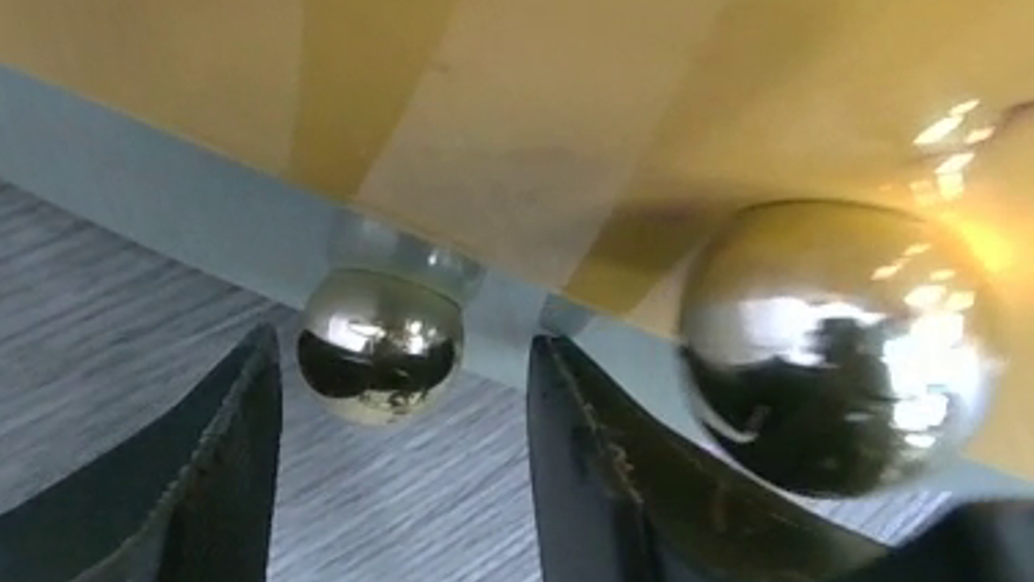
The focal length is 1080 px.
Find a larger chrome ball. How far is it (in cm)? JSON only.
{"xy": [835, 344], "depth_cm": 7.2}
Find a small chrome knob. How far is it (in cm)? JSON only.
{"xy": [377, 341], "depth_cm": 13.3}
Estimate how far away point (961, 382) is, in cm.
7.2
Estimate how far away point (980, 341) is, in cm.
7.3
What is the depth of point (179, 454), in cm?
9.9
